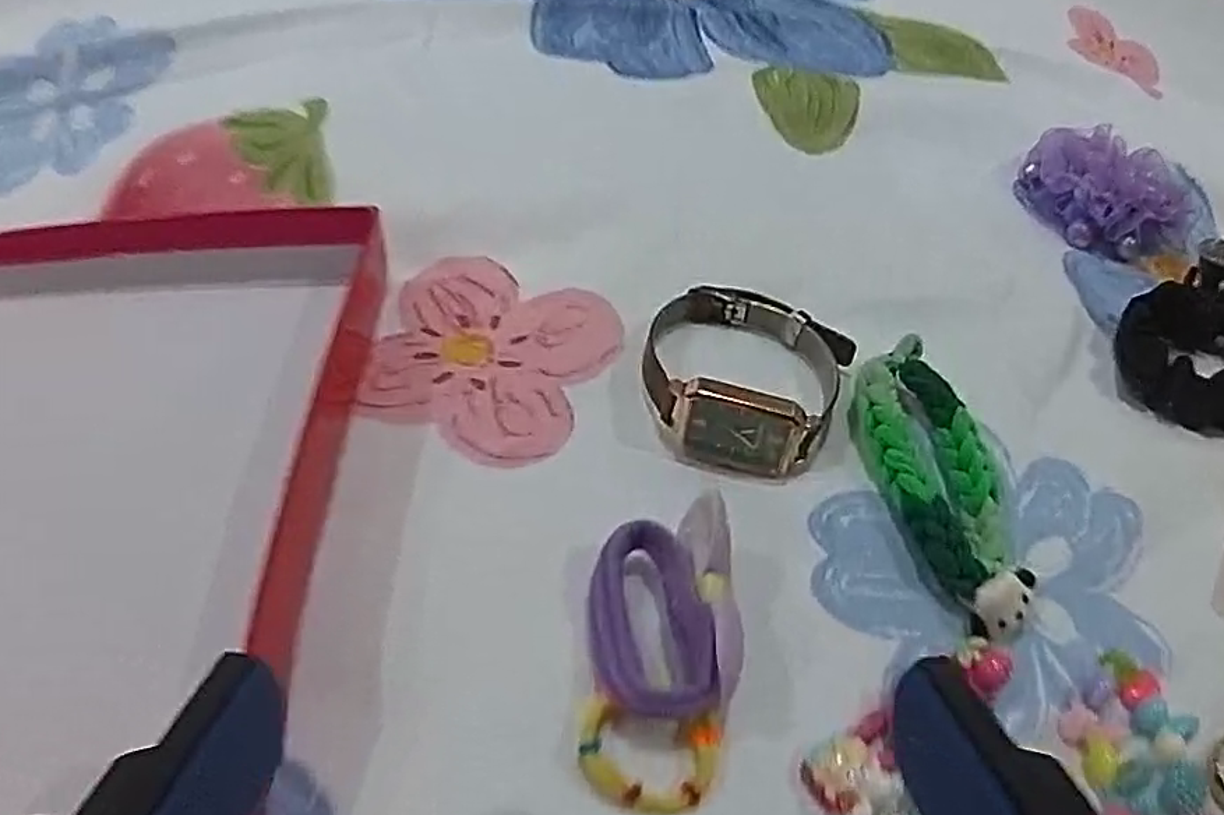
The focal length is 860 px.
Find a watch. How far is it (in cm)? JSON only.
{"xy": [723, 426], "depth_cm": 22.8}
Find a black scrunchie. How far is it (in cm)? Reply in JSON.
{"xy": [1188, 318], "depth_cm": 25.6}
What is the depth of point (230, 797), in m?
0.09
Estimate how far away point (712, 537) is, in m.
0.21
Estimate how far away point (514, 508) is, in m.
0.22
